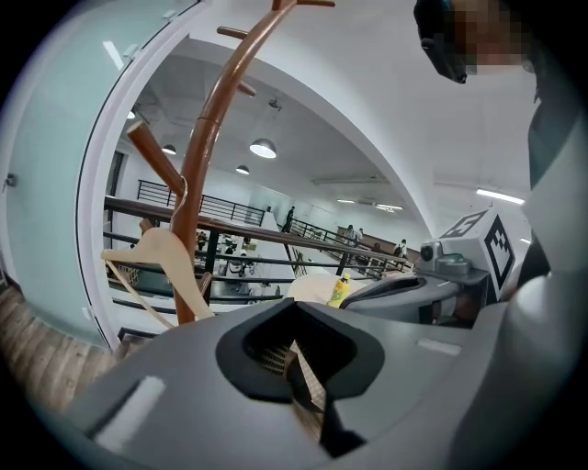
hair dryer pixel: not in view
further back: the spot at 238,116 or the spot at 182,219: the spot at 238,116
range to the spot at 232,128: 3.7m
